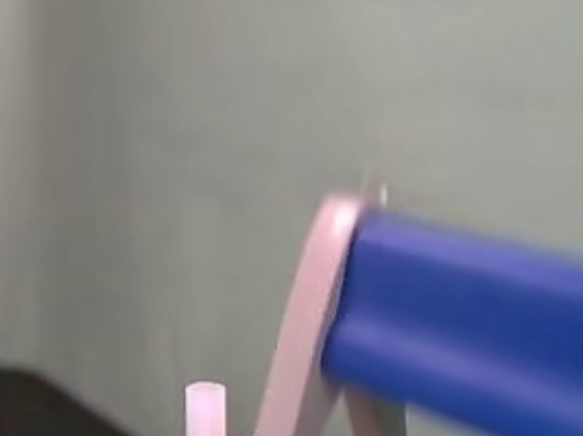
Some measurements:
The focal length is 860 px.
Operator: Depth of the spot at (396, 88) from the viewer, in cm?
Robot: Roughly 83 centimeters.
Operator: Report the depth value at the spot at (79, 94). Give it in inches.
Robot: Roughly 49 inches.
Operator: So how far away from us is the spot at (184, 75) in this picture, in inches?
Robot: Roughly 42 inches.
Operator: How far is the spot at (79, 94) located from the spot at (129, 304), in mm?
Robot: Roughly 321 millimeters.
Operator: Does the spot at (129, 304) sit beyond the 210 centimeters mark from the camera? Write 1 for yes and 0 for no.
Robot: 0
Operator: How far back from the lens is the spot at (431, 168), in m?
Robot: Roughly 0.82 meters.
